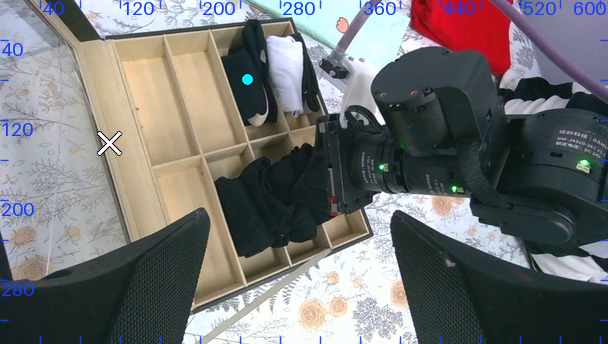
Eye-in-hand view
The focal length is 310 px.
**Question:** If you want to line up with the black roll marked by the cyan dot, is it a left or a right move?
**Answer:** left

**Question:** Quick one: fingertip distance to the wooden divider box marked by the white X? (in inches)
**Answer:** approximately 11 inches

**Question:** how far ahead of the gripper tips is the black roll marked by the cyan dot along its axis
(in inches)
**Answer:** approximately 10 inches

